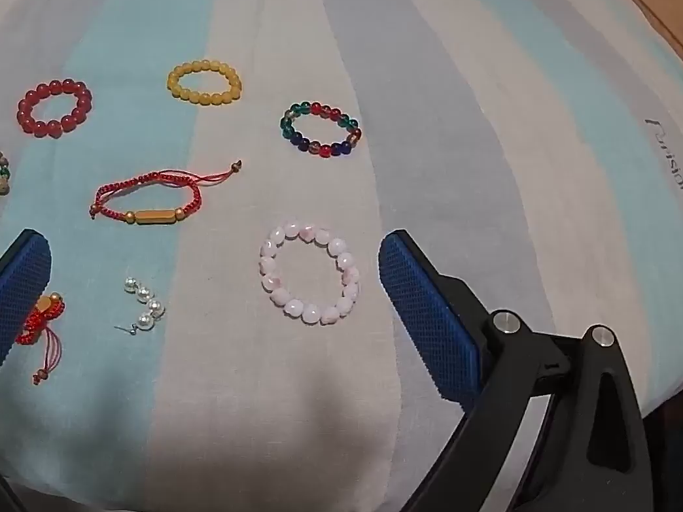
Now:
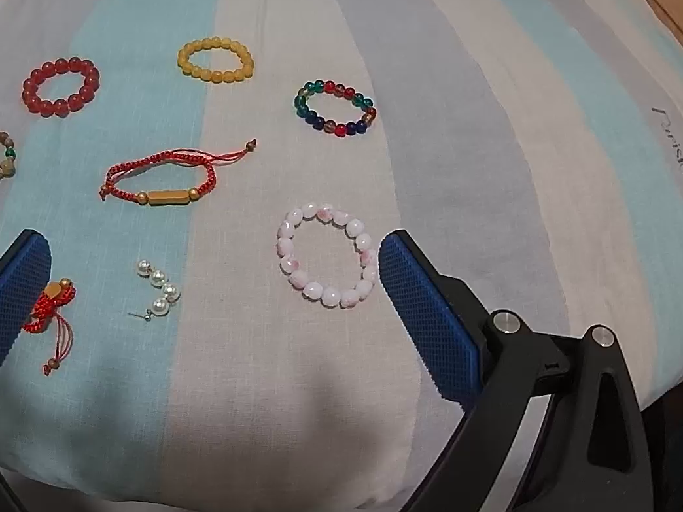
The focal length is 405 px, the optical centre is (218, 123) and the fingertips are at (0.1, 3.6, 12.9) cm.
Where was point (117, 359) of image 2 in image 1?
[105, 369]
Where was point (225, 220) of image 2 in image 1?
[211, 238]
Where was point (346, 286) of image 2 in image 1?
[327, 304]
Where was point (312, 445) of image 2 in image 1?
[294, 457]
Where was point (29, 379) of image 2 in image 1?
[21, 387]
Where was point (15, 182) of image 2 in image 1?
[9, 200]
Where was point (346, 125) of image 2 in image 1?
[331, 146]
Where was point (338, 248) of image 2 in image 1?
[320, 266]
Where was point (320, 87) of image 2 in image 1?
[306, 108]
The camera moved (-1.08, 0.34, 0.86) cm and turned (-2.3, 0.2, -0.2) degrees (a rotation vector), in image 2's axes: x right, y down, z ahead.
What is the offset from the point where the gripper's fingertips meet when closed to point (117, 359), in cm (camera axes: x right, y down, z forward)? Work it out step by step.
In image 1: (105, 369)
Lens distortion: too large to triangulate
Depth: about 20.3 cm
Right of the camera: about -5.9 cm
Down from the camera: about 13.8 cm
Offset = (right, down, depth) - fingertips = (-5.9, 13.8, 20.3) - (0.1, 3.6, 12.9) = (-6.0, 10.2, 7.4) cm
If I closed now, would that point be between the fingertips? no
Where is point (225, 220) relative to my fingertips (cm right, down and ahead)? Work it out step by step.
In image 1: (211, 238)
Lens distortion: small
With the camera's turn undone = (211, 238) rotated by (2.3, -0.2, 0.2) degrees = (209, 221)
Parallax in x = 209 - 225 = -16 px
Pixels from centre = 209 - 218 = -9 px
Depth = (focal length * move right - pixels from centre * move ahead) / parallax = (405 * (-1.08) - (-9) * 0.86) / (-16) = (-437.4 - (-7.74)) / (-16) = -429.66 / (-16) = 26.9 cm
Right of the camera = (x - centre x) * depth / focal length = (225 - 218) * 26.9 / 405 = 0.5 cm
Down from the camera = (y - centre y) * depth / focal length = (220 - 123) * 26.9 / 405 = 6.4 cm
Offset = (right, down, depth) - fingertips = (0.5, 6.4, 26.9) - (0.1, 3.6, 12.9) = (0.4, 2.8, 14.0) cm
If I closed now, would that point be between the fingertips? no
